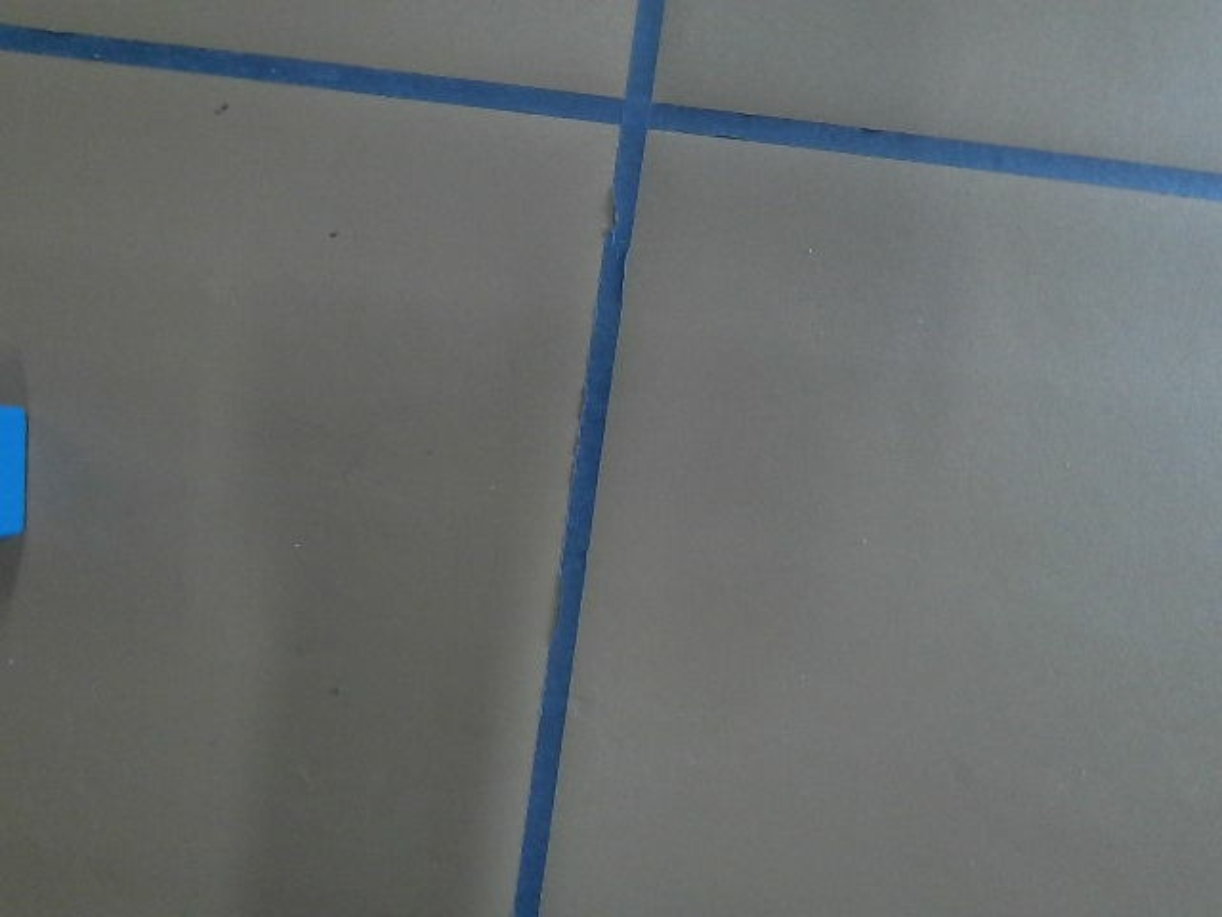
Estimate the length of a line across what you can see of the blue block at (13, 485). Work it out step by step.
True size ≈ 5.0 cm
Edges: (13, 407), (13, 533)
Size in pixels = 533 - 407 = 126 px
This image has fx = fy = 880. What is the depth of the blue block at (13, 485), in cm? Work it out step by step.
Depth = focal length · true size / size in pixels = 880 · 5.0 / 126 = 34.9 cm
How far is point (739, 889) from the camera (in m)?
0.349
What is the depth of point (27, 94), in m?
0.347
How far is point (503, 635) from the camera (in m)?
0.349
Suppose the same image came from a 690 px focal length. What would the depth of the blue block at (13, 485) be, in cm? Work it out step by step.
Depth = focal length · true size / size in pixels = 690 · 5.0 / 126 = 27.4 cm
